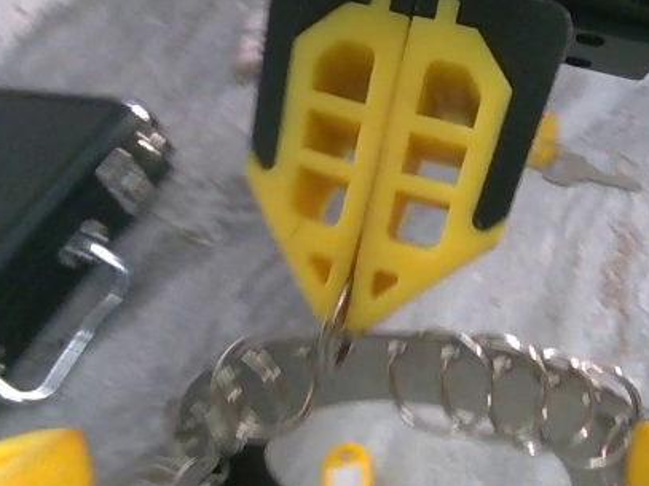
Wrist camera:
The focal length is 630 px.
### Would the silver key near (570,169) have to shift left in the image to move horizontally toward the metal handle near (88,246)?
yes

### From the camera's view, is it false that the metal handle is to the right of the gripper?
yes

